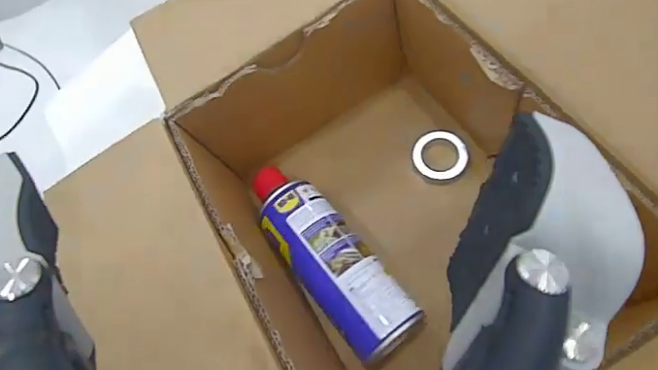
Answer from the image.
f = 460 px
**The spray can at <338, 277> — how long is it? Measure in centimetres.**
20.2 centimetres

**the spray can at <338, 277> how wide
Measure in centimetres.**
6.6 centimetres

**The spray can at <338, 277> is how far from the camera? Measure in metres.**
0.377 metres

